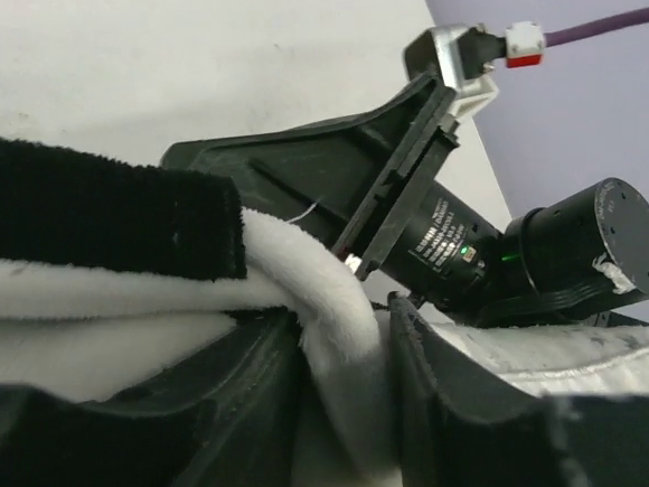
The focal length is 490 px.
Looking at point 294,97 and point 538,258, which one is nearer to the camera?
point 538,258

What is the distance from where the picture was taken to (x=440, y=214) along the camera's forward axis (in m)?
0.221

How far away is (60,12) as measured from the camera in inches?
13.73

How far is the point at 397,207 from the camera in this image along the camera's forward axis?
7.89 inches

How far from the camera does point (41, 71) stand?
0.332m

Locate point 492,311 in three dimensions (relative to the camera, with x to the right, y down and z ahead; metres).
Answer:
(0.081, 0.033, 0.226)

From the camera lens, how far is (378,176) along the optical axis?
0.656 ft

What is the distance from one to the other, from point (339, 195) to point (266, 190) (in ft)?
0.097

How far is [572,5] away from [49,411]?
711 millimetres

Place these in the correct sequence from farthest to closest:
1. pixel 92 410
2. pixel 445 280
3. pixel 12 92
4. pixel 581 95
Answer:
1. pixel 581 95
2. pixel 12 92
3. pixel 445 280
4. pixel 92 410

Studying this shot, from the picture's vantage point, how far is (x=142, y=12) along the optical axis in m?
0.386

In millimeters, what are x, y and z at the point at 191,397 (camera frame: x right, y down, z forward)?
(-20, 23, 74)

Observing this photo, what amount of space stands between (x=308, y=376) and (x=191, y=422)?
6.1 centimetres

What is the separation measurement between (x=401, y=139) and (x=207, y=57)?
10.72 inches

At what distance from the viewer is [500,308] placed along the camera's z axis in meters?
0.223

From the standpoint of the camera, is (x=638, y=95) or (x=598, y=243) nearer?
(x=598, y=243)

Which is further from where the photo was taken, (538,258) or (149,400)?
(538,258)

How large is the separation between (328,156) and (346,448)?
119 millimetres

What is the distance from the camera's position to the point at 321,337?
0.117 m

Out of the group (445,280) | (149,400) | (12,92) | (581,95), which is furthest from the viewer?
(581,95)

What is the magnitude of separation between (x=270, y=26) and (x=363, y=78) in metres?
0.116

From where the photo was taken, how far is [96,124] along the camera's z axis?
1.126ft

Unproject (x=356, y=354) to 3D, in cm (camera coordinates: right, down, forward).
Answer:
(0.8, 2.6, 11.5)
